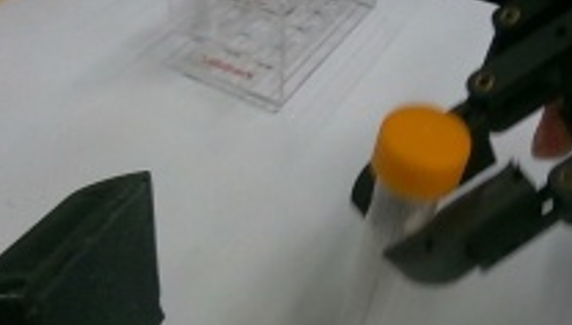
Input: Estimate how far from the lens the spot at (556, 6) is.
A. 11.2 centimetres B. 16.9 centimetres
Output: B
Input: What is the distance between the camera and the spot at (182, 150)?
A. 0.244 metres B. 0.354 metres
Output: B
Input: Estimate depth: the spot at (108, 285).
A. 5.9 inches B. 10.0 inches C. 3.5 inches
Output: C
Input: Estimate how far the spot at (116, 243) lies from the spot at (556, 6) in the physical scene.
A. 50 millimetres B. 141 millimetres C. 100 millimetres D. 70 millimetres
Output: B
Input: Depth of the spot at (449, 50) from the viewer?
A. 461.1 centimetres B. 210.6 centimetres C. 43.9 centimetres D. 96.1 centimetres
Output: C
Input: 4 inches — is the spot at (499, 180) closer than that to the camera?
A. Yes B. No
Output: B
